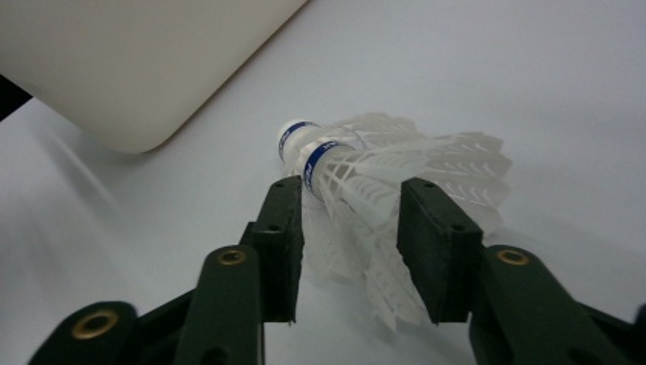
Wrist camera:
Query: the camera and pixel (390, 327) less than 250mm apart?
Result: yes
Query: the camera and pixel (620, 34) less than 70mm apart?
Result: no
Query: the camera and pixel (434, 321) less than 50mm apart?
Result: no
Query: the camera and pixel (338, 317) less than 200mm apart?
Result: yes
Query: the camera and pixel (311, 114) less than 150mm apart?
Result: no
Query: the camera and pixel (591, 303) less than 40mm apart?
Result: no
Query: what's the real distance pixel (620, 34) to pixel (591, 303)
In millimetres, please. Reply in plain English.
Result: roughly 129mm
